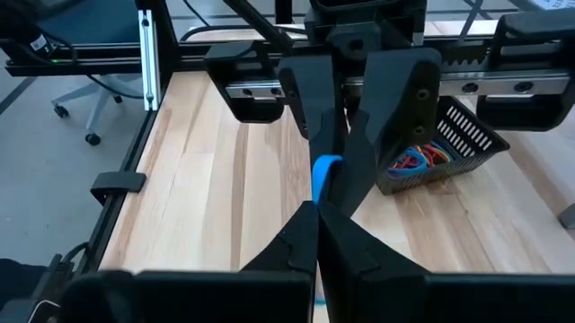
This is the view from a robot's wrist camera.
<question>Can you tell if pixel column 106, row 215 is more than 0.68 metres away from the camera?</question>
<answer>No.</answer>
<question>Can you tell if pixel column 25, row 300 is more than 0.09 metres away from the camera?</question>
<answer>Yes.</answer>
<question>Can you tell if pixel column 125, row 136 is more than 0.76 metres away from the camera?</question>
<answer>Yes.</answer>
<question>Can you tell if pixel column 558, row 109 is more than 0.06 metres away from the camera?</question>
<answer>Yes.</answer>
